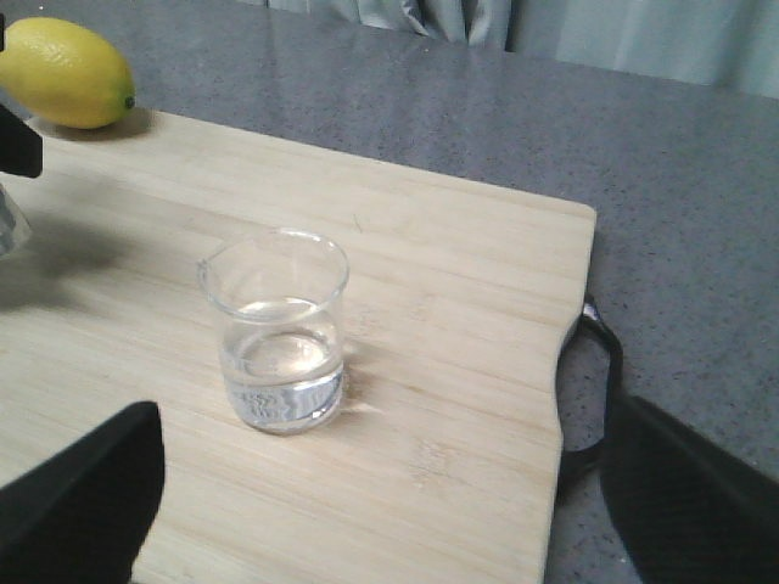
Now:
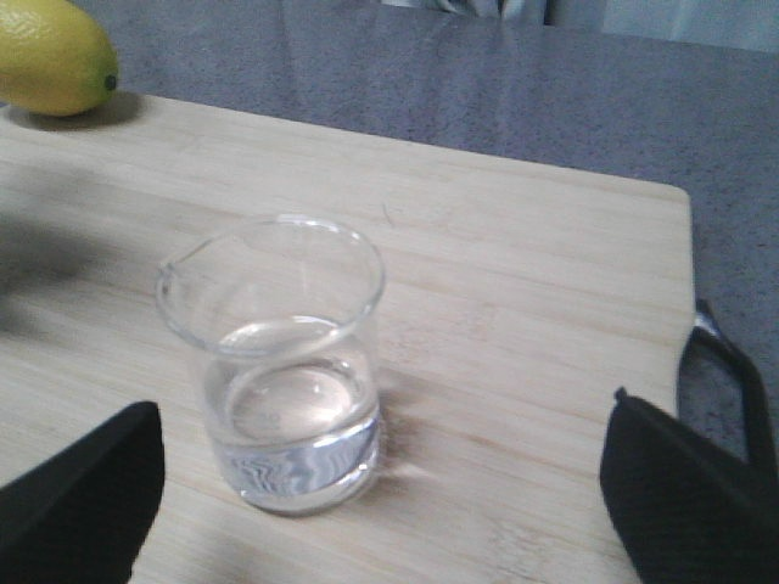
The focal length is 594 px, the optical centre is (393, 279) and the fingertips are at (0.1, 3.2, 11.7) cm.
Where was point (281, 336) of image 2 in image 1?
[278, 310]
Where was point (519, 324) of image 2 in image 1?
[451, 309]
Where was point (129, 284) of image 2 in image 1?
[154, 272]
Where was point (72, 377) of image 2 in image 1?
[115, 340]
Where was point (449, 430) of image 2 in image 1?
[393, 381]
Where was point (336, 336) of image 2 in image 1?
[314, 310]
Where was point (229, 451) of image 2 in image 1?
[240, 388]
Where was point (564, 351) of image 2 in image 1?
[482, 329]
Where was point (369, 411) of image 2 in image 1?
[336, 367]
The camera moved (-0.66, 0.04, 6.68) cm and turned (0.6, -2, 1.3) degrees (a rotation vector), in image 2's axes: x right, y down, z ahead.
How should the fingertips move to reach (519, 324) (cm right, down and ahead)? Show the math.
Same point in image 1: (451, 309)
Lens distortion: small
With the camera's turn undone = (451, 309) rotated by (-0.6, 2, -1.3) degrees = (473, 314)
Parallax in x = 473 - 519 = -46 px
Pixels from centre = 473 - 393 = 80 px
Depth = (focal length × move right - pixels from centre × move ahead) / parallax = (594 × (-0.66) - 80 × 6.68) / (-46) = (-392.04 - 534.4) / (-46) = -926.44 / (-46) = 20.1 cm
Right of the camera = (x - centre x) × depth / focal length = (519 - 393) × 20.1 / 594 = 4.3 cm
Down from the camera = (y - centre y) × depth / focal length = (324 - 279) × 20.1 / 594 = 1.5 cm
Offset = (right, down, depth) - fingertips = (4.3, 1.5, 20.1) - (0.1, 3.2, 11.7) = (4.2, -1.7, 8.4) cm
If I closed now, would that point be between the fingertips? no
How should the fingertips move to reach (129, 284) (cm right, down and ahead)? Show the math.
Same point in image 1: (154, 272)
Lens distortion: small
With the camera's turn undone = (154, 272) rotated by (-0.6, 2, -1.3) degrees = (178, 283)
Parallax in x = 178 - 129 = 49 px
Pixels from centre = 178 - 393 = -215 px
Depth = (focal length × move right - pixels from centre × move ahead) / parallax = (594 × (-0.66) - (-215) × 6.68) / 49 = (-392.04 - (-1436.2)) / 49 = 1044.16 / 49 = 21.3 cm
Right of the camera = (x - centre x) × depth / focal length = (129 - 393) × 21.3 / 594 = -9.5 cm
Down from the camera = (y - centre y) × depth / focal length = (284 - 279) × 21.3 / 594 = 0.2 cm
Offset = (right, down, depth) - fingertips = (-9.5, 0.2, 21.3) - (0.1, 3.2, 11.7) = (-9.6, -3.0, 9.6) cm
If I closed now, would that point be between the fingertips? no
